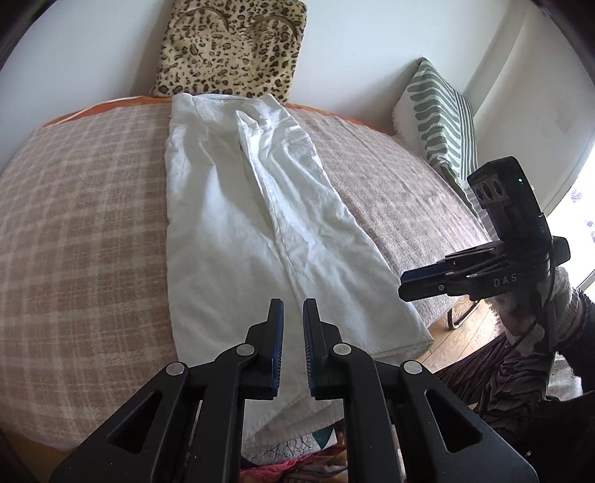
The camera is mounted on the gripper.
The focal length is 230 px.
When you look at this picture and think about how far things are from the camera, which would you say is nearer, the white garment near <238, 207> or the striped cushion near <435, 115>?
The white garment.

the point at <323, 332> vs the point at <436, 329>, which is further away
The point at <436, 329>.

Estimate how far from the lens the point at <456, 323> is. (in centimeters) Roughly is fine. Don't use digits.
Eighty centimetres.

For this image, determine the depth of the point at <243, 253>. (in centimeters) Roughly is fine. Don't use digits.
Nineteen centimetres.

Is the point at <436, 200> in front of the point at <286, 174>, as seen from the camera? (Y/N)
N.

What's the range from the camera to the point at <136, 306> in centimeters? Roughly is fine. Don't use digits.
Fifteen centimetres.

